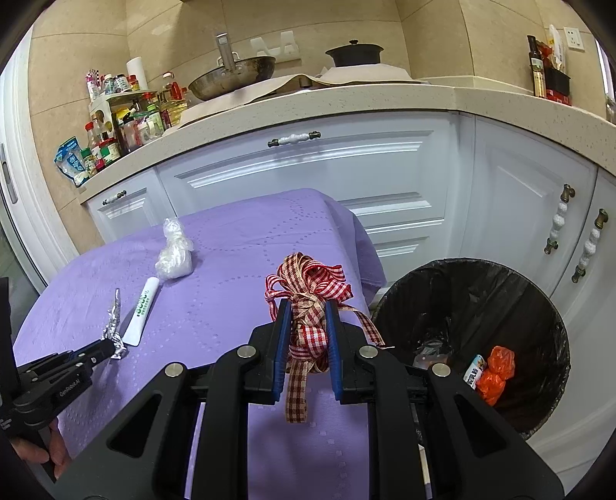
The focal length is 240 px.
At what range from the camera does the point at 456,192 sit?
22.30 inches

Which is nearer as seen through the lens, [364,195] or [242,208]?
[242,208]

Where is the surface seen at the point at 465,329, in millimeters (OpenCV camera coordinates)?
(253, 131, 307)

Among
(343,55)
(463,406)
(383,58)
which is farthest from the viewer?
(383,58)

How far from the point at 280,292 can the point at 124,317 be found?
0.24 m

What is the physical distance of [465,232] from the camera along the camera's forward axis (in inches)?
22.49

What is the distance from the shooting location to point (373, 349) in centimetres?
7.7

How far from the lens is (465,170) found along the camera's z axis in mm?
499

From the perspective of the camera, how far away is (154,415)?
0.152 feet

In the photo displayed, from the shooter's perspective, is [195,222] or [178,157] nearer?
[195,222]

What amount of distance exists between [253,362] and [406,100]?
560 mm

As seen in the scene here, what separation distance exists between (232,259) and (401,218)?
0.51m

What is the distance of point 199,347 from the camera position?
174 mm

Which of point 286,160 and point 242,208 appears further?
point 286,160

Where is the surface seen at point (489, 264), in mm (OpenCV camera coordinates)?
(269, 24, 279)

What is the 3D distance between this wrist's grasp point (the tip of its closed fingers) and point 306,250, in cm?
13.9

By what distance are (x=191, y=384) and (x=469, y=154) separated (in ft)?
2.15

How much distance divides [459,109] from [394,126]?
0.586 ft

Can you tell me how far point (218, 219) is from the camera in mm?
378

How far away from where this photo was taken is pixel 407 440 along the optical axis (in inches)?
1.56

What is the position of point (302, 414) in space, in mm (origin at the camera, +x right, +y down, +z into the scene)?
(-3, 83, 98)

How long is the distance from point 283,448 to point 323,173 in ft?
1.79

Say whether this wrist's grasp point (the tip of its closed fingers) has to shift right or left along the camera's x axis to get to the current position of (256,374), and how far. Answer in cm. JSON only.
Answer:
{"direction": "left", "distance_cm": 1.8}

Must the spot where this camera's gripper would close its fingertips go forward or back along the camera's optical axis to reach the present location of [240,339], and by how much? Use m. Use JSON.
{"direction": "forward", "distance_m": 0.048}

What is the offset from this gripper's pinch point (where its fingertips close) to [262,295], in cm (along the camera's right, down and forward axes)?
(-4.4, 0.8, 8.5)

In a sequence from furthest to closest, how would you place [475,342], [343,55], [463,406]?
[343,55]
[475,342]
[463,406]

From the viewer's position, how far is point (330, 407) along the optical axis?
12.4 cm
